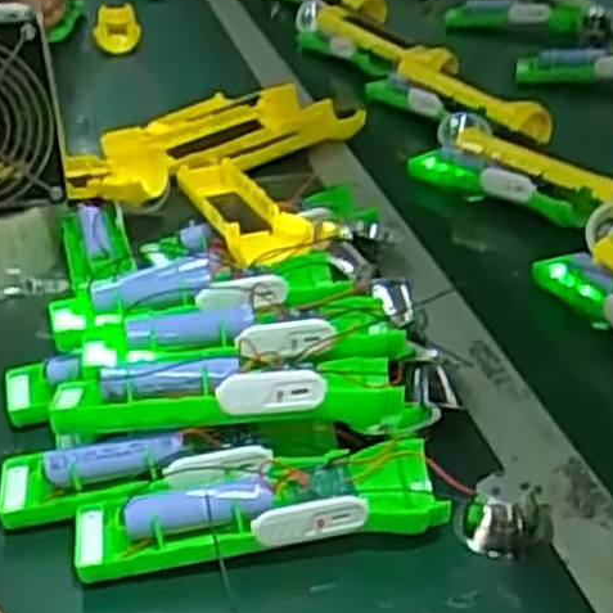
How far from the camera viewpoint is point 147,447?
1.566ft

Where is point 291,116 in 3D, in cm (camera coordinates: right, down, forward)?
(-1.3, -16.3, 90.0)

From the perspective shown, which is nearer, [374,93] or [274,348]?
[274,348]

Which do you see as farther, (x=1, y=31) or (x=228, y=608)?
(x=1, y=31)

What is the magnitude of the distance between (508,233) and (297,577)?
433 mm

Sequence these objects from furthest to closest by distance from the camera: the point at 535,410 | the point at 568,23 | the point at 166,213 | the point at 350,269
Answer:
the point at 568,23 > the point at 166,213 > the point at 350,269 > the point at 535,410

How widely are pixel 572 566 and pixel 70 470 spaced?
0.758ft

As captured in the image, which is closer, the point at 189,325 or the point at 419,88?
the point at 189,325

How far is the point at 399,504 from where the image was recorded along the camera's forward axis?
1.480 ft

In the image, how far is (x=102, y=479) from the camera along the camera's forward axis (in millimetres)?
475

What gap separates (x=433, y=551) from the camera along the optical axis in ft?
1.504

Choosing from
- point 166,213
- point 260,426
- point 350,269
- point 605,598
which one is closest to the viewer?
point 605,598

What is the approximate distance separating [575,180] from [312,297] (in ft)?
0.985

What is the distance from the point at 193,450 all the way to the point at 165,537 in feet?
0.163

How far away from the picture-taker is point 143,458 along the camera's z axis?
477 mm

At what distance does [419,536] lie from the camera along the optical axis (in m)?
0.461

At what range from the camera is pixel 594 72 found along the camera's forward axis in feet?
3.480

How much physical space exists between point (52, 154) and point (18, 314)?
0.105 metres

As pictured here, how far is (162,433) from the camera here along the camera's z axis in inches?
18.76

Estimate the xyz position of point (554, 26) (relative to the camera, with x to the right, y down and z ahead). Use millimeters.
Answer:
(296, -334, 1257)

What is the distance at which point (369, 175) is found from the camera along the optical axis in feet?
2.955

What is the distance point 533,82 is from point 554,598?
2.443 ft

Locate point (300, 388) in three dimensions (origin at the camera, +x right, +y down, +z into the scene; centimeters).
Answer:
(-0.3, 3.8, 47.3)
